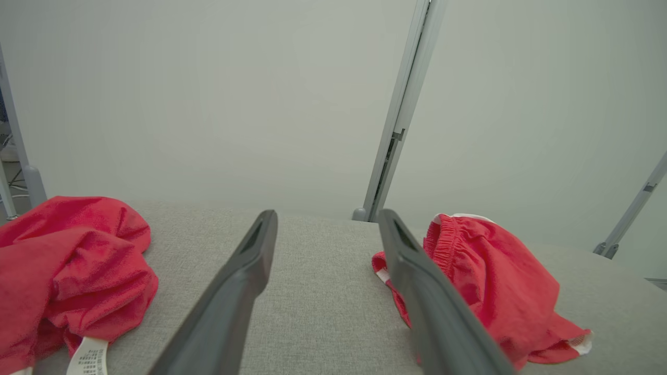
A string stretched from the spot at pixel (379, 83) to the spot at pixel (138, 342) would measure 682mm.
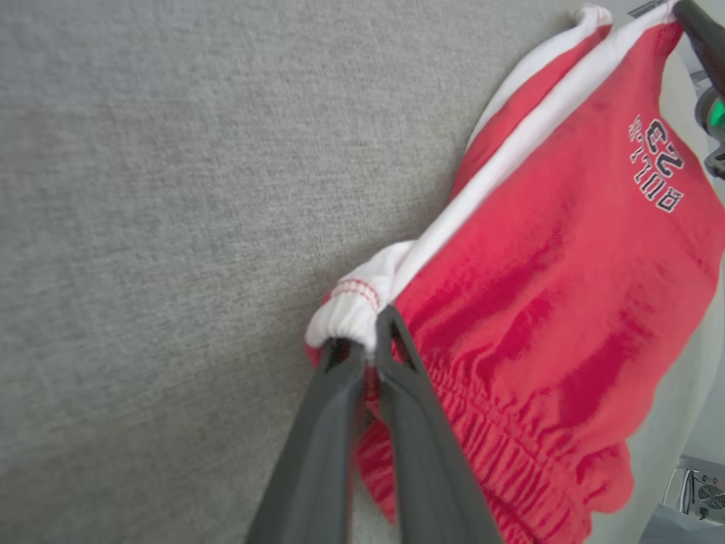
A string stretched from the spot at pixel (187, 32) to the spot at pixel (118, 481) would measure 115mm.
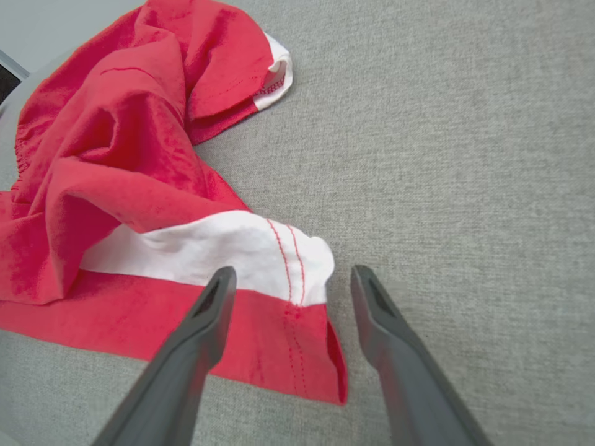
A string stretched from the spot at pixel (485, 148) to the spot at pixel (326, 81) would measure 90mm.
